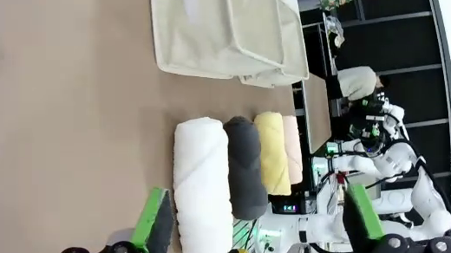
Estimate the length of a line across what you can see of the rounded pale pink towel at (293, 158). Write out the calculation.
Physical size: about 20.4 cm
Edge pixels: (289, 116), (296, 183)
Size in the image = sqrt((296 - 289)^2 + (183 - 116)^2) = 67 px
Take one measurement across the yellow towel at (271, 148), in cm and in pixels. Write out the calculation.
Physical size: about 21.3 cm
Edge pixels: (267, 112), (278, 194)
Size in the image = sqrt((278 - 267)^2 + (194 - 112)^2) = 83 px
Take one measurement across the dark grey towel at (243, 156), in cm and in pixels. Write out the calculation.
Physical size: about 20.7 cm
Edge pixels: (239, 116), (251, 219)
Size in the image = sqrt((251 - 239)^2 + (219 - 116)^2) = 104 px
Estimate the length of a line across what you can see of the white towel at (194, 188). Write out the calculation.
Physical size: about 8.2 cm
Edge pixels: (174, 190), (228, 186)
Size in the image = sqrt((228 - 174)^2 + (190 - 186)^2) = 54 px
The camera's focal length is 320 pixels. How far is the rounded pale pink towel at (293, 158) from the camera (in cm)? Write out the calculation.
Distance = focal length * physical size / size in the image = 320 * 20.4 / 67 = 97.4 cm
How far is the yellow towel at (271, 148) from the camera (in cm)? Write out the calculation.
Distance = focal length * physical size / size in the image = 320 * 21.3 / 83 = 82.1 cm
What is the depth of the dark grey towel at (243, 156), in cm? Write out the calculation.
Distance = focal length * physical size / size in the image = 320 * 20.7 / 104 = 63.7 cm
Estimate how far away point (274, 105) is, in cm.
102.0
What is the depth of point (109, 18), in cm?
37.8
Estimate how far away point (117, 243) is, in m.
0.094
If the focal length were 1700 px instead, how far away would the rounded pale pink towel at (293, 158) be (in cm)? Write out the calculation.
Distance = focal length * physical size / size in the image = 1700 * 20.4 / 67 = 517.6 cm
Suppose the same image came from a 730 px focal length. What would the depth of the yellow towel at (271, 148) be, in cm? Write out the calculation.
Distance = focal length * physical size / size in the image = 730 * 21.3 / 83 = 187.3 cm
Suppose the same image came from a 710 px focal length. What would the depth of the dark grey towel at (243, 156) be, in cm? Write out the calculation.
Distance = focal length * physical size / size in the image = 710 * 20.7 / 104 = 141.3 cm
